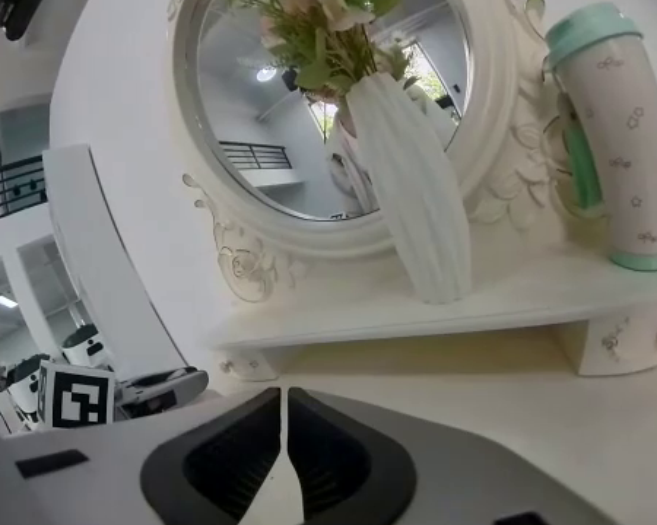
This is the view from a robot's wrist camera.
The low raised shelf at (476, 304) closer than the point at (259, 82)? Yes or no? yes
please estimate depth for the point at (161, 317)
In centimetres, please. 82.1 centimetres
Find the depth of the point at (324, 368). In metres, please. 0.317 metres
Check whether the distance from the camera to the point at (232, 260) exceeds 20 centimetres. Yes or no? yes
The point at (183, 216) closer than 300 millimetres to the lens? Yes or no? no
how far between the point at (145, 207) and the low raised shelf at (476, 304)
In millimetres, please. 804 millimetres
